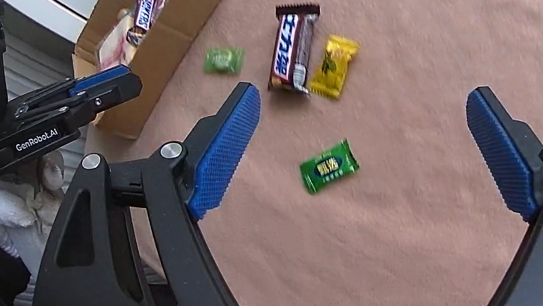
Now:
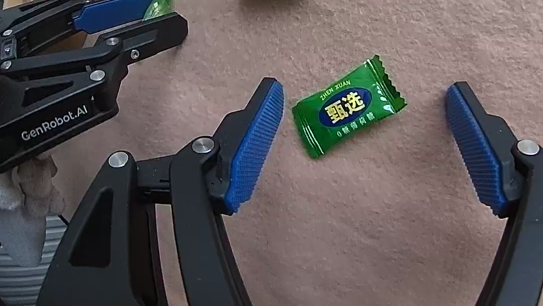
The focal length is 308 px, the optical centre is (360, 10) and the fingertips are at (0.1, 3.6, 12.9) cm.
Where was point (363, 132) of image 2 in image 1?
[337, 180]
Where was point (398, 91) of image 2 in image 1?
[356, 159]
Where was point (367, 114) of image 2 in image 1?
[339, 171]
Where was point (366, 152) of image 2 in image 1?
[339, 192]
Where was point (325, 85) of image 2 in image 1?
[318, 153]
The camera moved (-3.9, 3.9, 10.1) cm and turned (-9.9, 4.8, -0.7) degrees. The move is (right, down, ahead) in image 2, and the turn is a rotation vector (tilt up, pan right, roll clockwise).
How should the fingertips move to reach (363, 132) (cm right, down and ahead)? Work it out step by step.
Match in image 1: (337, 180)
Lens distortion: too large to triangulate
Estimated depth ≈ 12.8 cm
Right of the camera ≈ 0.1 cm
Down from the camera ≈ 5.3 cm
From the fingertips = (right, down, depth) − fingertips = (0.1, 5.3, 12.8) − (0.1, 3.6, 12.9) = (0.0, 1.7, -0.1) cm
Between the fingers? maybe
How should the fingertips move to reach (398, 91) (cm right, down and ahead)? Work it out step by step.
Match in image 1: (356, 159)
Lens distortion: significant, but it mostly cancels in the depth
Without the rotation = (356, 159) rotated by (9.9, -4.8, 0.7) degrees = (330, 98)
Disparity in x = 330 − 398 = -68 px
Pixels from centre = 330 − 360 = -30 px
Depth = (focal length × move right − pixels from centre × move ahead) ÷ disparity = (308 × (-3.9) − (-30) × 10.1) ÷ (-68) = (-1201.2 − (-303)) ÷ (-68) = -898.2 ÷ (-68) = 13.2 cm
Right of the camera = (x − centre x) × depth ÷ focal length = (398 − 360) × 13.2 ÷ 308 = 1.6 cm
Down from the camera = (y − centre y) × depth ÷ focal length = (91 − 10) × 13.2 ÷ 308 = 3.5 cm
From the fingertips = (right, down, depth) − fingertips = (1.6, 3.5, 13.2) − (0.1, 3.6, 12.9) = (1.5, -0.1, 0.3) cm
Between the fingers? yes
